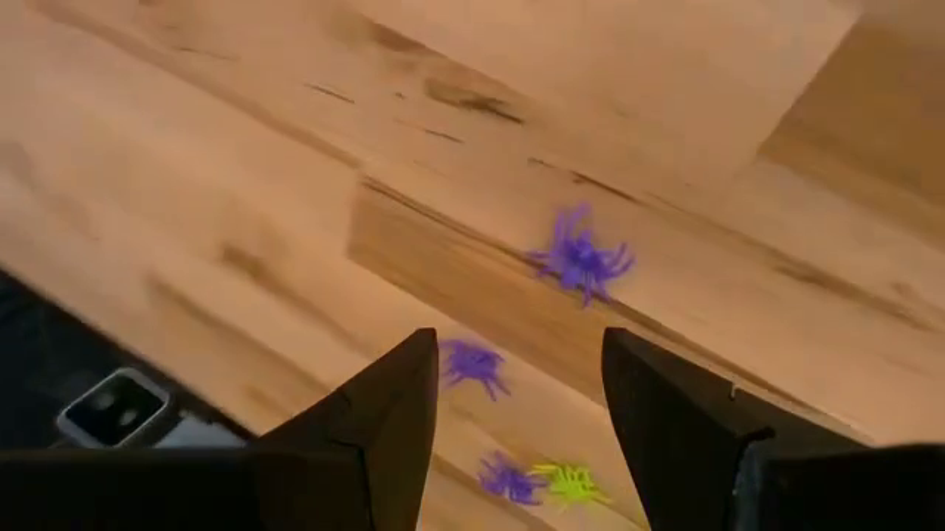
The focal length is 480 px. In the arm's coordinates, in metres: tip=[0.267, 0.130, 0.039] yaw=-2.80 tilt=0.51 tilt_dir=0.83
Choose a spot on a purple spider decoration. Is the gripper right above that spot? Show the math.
Purple spider decoration: pixel (585, 266)
Spot straight below the gripper: (587, 247)
Gap right in the picture ≈ 0.000 m
Gap up in the picture ≈ -0.006 m
Picture right, in the arm's axes = (cos(yaw), sin(yaw)) = (cos(-2.80), sin(-2.80)) = (-0.942, -0.335)
Picture up, in the arm's axes = (-sin(yaw), cos(yaw)) = (0.335, -0.942)
Move = gap right × picture right + gap up × picture up = 0.000 × (-0.942, -0.335) + (-0.006) × (0.335, -0.942) = (-0.002, 0.006) m
New position = tip + move = (0.267, 0.130) + (-0.002, 0.006) = (0.265, 0.136) m
Distance to move = √((-0.002)² + 0.006²) = 0.006 m
Lined up (within 0.02 m)? 0.006 < 0.02, so yes
